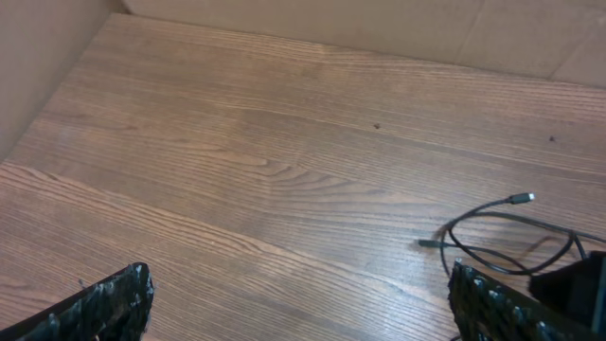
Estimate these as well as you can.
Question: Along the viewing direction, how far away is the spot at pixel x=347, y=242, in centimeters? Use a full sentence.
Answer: The range from the camera to the spot at pixel x=347, y=242 is 42.5 cm.

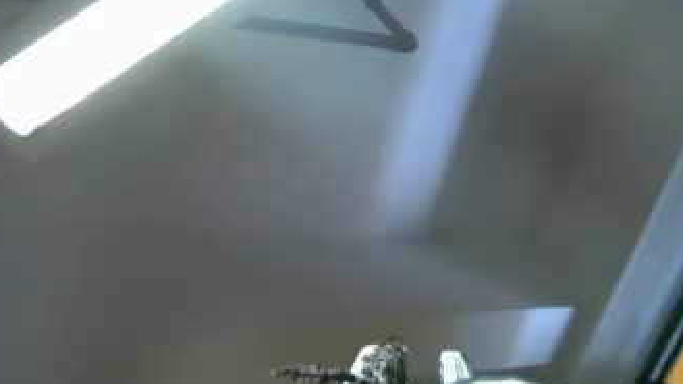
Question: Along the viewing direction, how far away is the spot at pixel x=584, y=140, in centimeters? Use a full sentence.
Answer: The range from the camera to the spot at pixel x=584, y=140 is 234.3 cm.

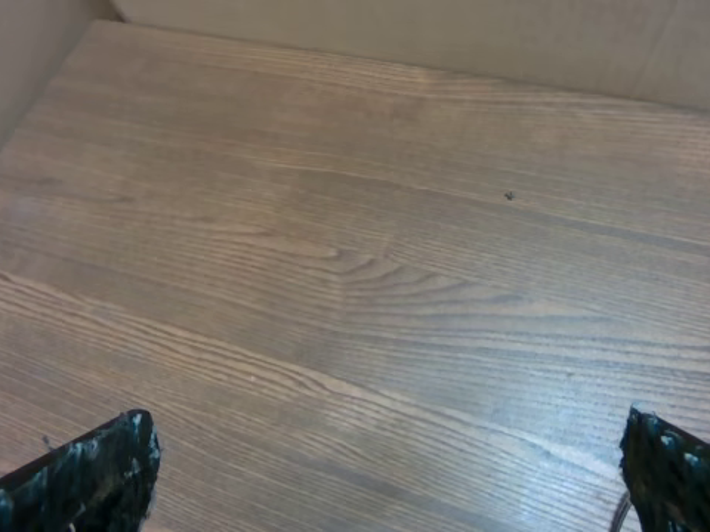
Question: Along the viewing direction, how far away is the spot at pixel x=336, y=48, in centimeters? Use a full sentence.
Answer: The range from the camera to the spot at pixel x=336, y=48 is 59.9 cm.

